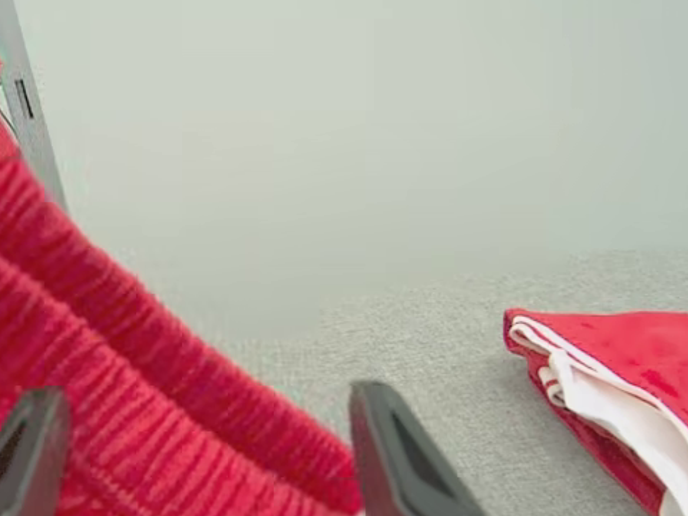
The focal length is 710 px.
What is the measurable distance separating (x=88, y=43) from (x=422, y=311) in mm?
419

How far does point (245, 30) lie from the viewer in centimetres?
67.3

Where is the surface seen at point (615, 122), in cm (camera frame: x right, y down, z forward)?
(25.6, -12.7, 77.8)

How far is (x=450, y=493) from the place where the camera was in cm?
8.8

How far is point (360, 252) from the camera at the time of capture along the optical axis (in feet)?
2.54

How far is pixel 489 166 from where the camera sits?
0.77 m

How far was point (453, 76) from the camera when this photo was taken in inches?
28.69

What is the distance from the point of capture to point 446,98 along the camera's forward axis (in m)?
0.73

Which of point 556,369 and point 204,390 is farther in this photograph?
point 556,369

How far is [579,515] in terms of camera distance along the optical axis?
0.27m

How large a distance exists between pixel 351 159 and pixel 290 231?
92mm

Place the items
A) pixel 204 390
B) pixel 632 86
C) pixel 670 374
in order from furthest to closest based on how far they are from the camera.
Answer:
pixel 632 86 > pixel 670 374 > pixel 204 390

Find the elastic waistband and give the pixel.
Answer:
(154, 465)

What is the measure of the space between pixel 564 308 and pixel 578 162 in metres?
0.40

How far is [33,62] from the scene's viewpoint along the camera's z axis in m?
0.64

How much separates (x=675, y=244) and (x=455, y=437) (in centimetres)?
61.4

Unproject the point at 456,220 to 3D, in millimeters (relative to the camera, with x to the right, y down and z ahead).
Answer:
(111, -36, 782)

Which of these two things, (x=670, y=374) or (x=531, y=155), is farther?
(x=531, y=155)
